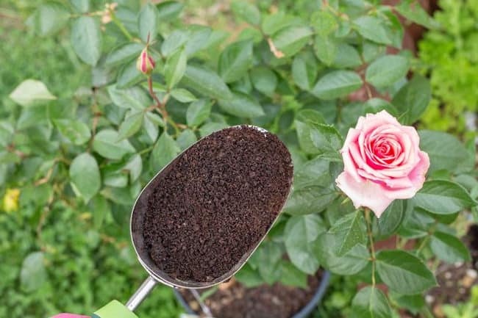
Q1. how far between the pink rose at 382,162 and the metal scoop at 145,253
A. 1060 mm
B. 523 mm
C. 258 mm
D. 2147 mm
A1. C. 258 mm

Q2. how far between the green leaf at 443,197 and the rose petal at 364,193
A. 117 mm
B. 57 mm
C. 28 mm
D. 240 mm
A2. A. 117 mm

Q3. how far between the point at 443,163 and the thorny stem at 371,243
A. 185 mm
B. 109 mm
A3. B. 109 mm

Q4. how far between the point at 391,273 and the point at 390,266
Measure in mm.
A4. 8 mm

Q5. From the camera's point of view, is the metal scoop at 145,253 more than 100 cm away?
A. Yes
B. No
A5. B. No

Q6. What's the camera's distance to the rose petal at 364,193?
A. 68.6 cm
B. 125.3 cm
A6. A. 68.6 cm

